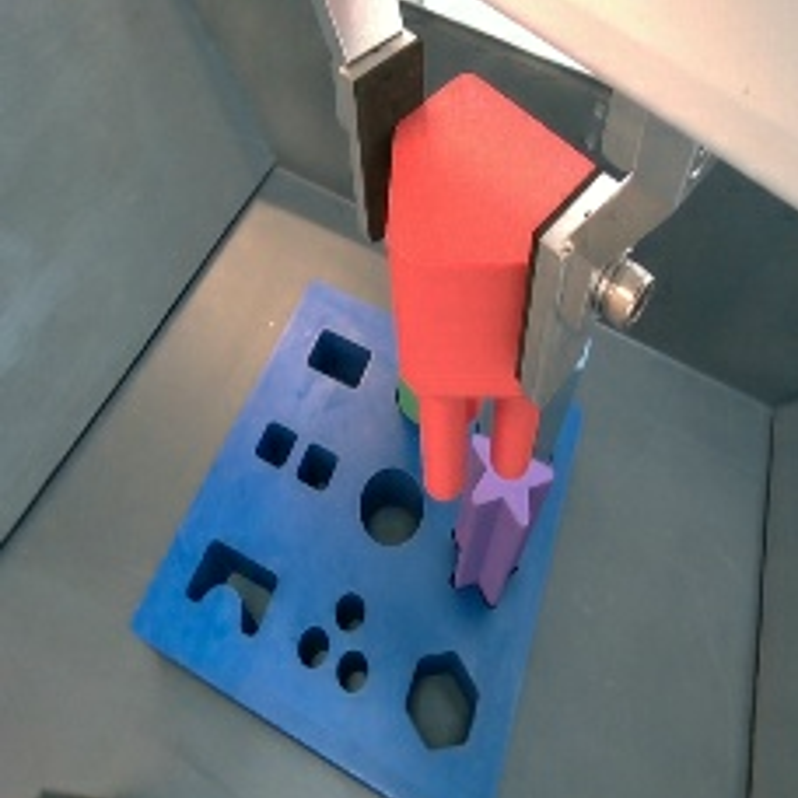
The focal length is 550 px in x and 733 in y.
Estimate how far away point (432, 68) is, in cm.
45.7
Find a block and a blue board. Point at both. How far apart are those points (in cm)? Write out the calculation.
Block: pixel (474, 176), depth ≈ 12.9 cm
Blue board: pixel (306, 579), depth ≈ 34.4 cm
Offset in the image plane ≈ 15.7 cm
Depth offset = 34.4 − 12.9 = 21.5 cm
Distance = √(offset in the image plane² + depth offset²) = √(15.7² + 21.5²) = 26.6 cm
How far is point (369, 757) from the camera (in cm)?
30.6
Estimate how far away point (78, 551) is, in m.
0.392
